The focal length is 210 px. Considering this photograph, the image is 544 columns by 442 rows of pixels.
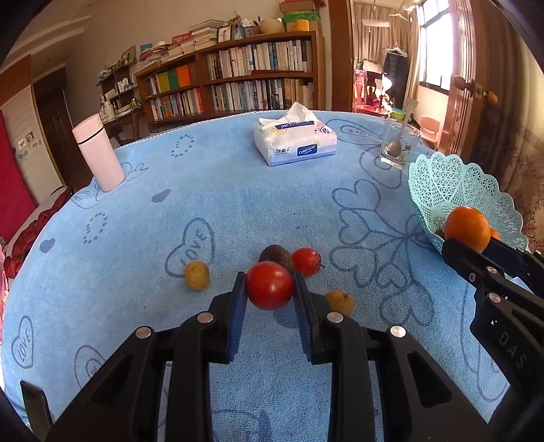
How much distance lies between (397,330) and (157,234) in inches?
10.27

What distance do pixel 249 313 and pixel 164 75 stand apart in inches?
78.02

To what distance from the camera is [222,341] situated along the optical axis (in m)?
0.07

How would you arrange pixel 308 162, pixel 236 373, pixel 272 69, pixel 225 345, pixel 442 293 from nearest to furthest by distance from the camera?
pixel 225 345
pixel 236 373
pixel 442 293
pixel 308 162
pixel 272 69

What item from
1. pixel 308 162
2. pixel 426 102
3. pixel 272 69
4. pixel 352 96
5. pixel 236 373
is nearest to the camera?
pixel 236 373

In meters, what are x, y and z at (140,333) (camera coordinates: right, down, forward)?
(-0.050, 0.042, 0.061)

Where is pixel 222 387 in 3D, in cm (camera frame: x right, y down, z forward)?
(-3.6, 12.6, 12.2)

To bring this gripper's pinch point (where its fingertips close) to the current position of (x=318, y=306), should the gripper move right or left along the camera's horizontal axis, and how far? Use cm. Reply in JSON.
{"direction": "right", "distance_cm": 2.2}

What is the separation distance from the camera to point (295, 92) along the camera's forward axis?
3.525 ft

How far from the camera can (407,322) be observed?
143 mm

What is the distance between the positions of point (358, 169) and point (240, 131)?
250 millimetres

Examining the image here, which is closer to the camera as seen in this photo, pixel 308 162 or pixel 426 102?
pixel 308 162

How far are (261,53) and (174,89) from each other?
32.42 inches

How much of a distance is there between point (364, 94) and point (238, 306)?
3.14m

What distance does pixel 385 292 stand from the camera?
0.17 meters

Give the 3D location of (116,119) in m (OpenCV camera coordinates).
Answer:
(-1.504, -1.027, 1.451)

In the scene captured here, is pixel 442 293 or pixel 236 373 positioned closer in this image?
pixel 236 373

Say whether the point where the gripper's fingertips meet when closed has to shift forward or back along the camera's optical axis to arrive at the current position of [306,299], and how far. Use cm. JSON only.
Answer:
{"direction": "back", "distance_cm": 3.9}

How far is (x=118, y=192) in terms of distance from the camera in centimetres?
31.2

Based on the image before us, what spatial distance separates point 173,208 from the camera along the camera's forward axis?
0.27m

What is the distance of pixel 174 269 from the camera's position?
202 millimetres

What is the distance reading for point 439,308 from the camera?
0.14 meters

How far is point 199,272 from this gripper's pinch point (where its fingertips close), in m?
0.08

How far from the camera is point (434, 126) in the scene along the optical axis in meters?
1.88

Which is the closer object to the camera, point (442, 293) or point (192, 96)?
point (442, 293)

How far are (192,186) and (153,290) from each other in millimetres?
170

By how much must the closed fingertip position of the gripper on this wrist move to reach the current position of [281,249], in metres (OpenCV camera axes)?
(0.010, -0.014, 0.046)
